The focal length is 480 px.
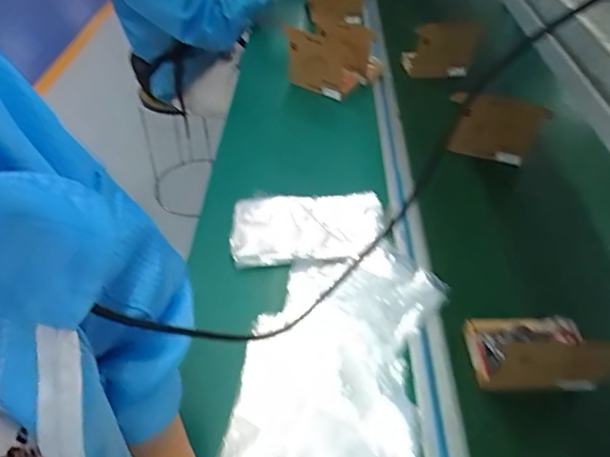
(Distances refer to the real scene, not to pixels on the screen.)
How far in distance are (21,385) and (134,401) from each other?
0.182 metres

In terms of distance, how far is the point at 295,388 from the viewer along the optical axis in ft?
1.752

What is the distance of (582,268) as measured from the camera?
905 millimetres

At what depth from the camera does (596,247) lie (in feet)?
2.810

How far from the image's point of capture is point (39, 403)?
0.197m

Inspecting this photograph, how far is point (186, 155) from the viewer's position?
1911 millimetres

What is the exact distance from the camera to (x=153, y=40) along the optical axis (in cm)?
142.5

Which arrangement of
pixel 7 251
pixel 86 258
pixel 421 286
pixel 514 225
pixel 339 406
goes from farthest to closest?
pixel 514 225 → pixel 421 286 → pixel 339 406 → pixel 86 258 → pixel 7 251

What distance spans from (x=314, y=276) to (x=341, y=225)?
0.314 ft

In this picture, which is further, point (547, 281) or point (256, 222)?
point (547, 281)

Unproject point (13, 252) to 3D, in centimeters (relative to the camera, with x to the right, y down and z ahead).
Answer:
(-11.5, 1.0, 18.9)

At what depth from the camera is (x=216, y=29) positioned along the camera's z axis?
1.182 meters

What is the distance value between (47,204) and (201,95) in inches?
57.06

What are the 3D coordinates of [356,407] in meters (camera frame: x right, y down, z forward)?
(0.055, 0.193, 0.517)

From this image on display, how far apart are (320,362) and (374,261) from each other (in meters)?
0.165

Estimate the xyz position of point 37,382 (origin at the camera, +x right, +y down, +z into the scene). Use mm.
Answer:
(-110, 63, 198)

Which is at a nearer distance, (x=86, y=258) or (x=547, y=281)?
(x=86, y=258)

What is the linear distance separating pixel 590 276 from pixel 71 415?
36.97 inches

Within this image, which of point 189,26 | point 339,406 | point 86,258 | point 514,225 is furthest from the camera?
point 189,26

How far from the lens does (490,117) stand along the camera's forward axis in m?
0.785

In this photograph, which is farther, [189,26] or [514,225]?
[189,26]

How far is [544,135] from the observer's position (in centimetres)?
77.8

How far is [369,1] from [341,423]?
1.115 metres
